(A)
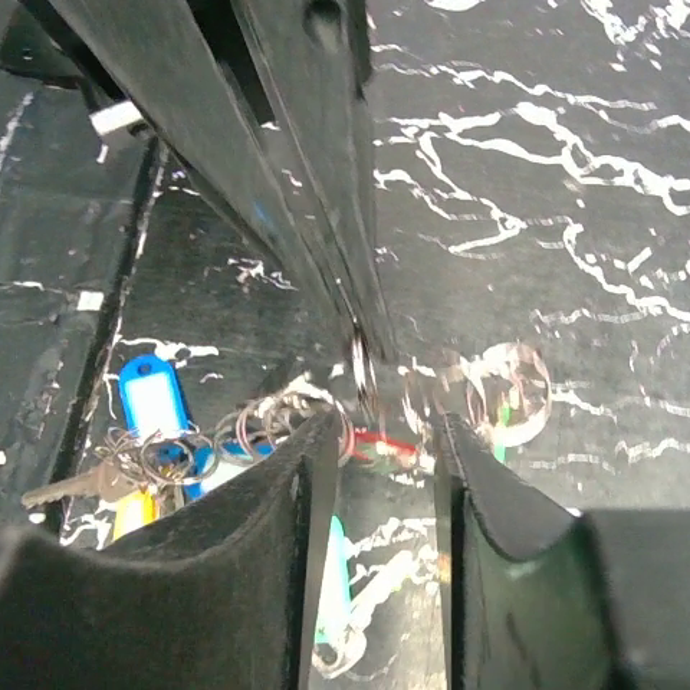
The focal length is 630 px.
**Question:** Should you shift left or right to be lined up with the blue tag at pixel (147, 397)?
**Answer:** Left.

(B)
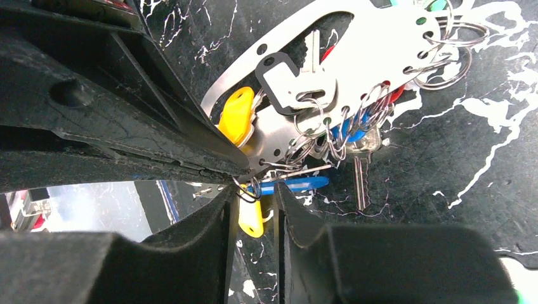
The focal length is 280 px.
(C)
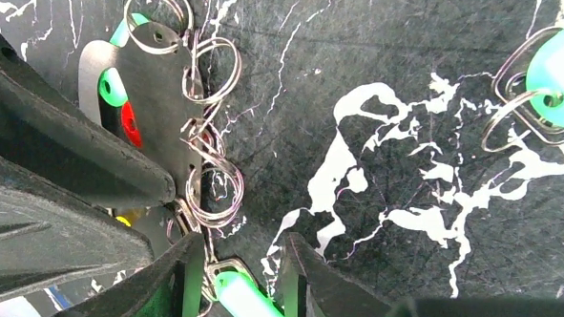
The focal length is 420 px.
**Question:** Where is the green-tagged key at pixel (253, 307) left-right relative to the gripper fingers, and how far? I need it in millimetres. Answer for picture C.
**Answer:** Right: 4 mm.

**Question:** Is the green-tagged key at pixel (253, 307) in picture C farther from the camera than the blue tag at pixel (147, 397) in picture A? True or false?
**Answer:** False.

